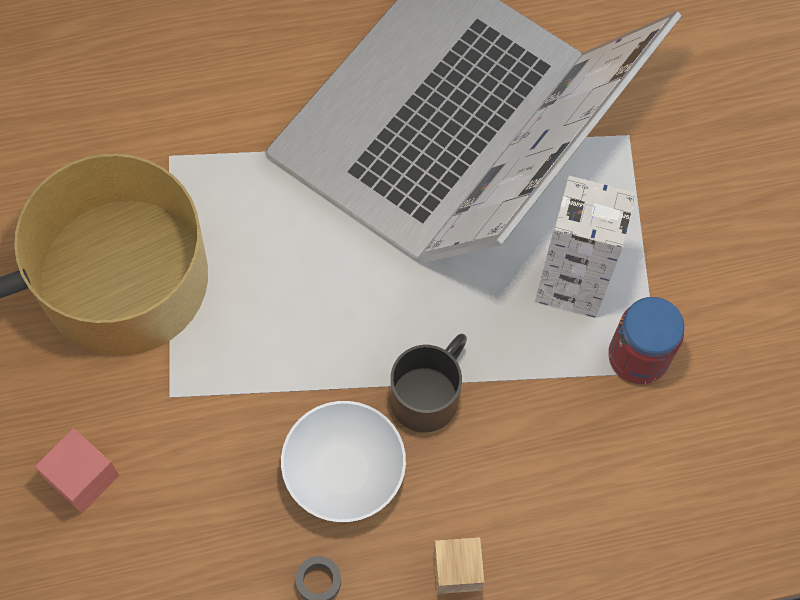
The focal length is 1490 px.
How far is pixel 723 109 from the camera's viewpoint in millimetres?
1814

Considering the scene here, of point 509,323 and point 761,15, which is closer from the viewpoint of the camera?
point 509,323

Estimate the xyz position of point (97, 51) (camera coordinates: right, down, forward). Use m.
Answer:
(-0.371, -0.305, 1.831)

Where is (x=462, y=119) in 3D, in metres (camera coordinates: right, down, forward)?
(0.075, -0.216, 1.787)

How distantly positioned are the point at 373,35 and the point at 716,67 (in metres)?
0.424

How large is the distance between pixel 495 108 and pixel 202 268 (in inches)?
16.10

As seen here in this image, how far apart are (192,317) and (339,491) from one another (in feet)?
0.865

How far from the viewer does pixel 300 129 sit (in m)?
1.780

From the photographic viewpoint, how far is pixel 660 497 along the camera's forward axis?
64.51 inches

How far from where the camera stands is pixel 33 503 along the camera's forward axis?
1.626 m

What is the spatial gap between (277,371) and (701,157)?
0.570 m

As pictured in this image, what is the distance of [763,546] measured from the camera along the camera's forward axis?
63.80 inches

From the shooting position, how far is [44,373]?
168.0 cm

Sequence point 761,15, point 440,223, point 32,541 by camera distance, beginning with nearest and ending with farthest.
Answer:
point 32,541 → point 440,223 → point 761,15

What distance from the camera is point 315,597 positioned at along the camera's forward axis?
157.5cm

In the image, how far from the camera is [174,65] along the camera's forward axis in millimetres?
1826

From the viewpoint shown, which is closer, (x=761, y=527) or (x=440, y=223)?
(x=761, y=527)
